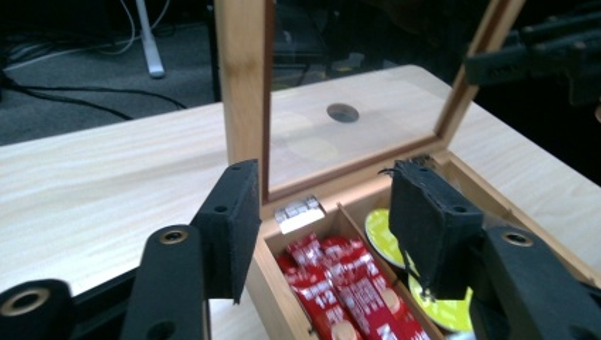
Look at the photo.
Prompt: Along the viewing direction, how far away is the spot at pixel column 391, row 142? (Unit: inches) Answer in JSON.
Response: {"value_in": 10.6}

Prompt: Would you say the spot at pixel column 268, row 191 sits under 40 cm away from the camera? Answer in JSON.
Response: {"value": true}

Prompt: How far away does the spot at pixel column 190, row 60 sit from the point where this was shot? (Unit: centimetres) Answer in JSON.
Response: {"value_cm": 174.6}

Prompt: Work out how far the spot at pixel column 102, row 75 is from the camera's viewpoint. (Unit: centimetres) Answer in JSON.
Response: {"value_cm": 153.4}

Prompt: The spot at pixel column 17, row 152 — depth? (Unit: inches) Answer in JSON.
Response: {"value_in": 13.1}

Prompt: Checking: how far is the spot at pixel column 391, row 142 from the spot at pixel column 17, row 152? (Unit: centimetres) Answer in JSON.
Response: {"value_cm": 39.4}

